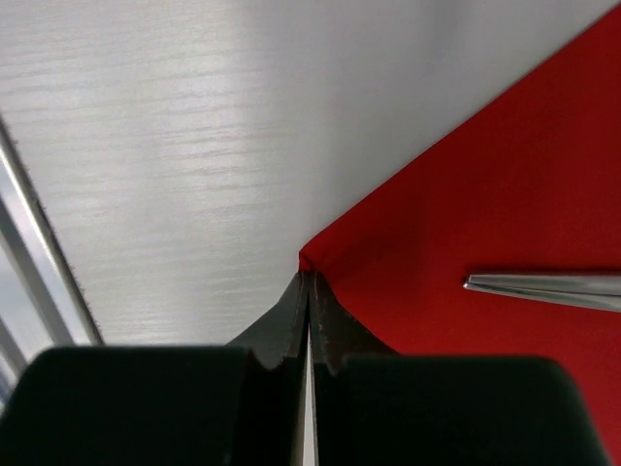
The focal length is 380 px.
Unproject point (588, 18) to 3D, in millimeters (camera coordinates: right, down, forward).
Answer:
(79, -63, 107)

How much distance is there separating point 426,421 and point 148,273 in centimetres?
14.8

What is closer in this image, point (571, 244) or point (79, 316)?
point (571, 244)

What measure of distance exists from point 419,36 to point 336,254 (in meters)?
0.078

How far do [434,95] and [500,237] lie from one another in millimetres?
58

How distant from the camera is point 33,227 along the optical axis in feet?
0.485

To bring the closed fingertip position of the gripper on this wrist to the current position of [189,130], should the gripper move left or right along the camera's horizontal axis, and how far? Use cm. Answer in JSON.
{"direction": "left", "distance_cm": 4.0}

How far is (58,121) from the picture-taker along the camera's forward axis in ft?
0.425

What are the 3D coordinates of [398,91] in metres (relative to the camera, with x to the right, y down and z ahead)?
(0.027, -0.046, 0.119)

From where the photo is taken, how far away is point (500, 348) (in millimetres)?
163

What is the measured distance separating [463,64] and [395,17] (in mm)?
25

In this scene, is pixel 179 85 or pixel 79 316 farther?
pixel 79 316

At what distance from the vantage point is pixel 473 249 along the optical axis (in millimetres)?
142

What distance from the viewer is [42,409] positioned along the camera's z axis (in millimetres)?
31

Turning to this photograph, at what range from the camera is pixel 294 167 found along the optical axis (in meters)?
0.132

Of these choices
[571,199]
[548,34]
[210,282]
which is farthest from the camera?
[210,282]

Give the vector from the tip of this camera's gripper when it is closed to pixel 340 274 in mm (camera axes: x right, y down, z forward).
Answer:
(13, -3, 1)

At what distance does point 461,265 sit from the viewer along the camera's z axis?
14.6 cm

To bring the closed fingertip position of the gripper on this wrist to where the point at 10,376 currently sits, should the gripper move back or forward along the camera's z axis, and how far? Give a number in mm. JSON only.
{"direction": "forward", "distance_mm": 36}

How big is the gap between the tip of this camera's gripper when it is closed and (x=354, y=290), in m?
0.019

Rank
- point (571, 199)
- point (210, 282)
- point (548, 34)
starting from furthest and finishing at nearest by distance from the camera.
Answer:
point (210, 282)
point (571, 199)
point (548, 34)

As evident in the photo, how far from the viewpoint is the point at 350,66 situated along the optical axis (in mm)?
117

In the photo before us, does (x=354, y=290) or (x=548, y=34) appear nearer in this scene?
(x=548, y=34)

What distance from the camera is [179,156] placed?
0.133 meters

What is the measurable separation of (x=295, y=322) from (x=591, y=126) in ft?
0.370

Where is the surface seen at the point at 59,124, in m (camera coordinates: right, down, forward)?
(-0.087, -0.039, 0.130)

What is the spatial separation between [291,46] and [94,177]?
8.5 centimetres
